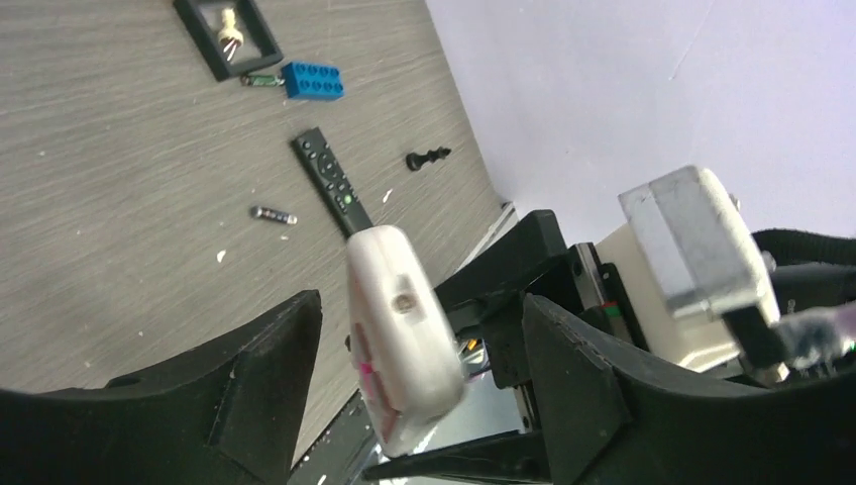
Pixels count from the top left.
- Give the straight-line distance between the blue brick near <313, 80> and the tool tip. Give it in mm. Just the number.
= 368
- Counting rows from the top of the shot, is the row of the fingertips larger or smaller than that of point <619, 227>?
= larger
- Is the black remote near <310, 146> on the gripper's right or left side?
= left
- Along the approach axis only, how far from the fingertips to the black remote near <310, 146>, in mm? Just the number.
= 274
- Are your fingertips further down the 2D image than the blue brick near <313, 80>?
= yes
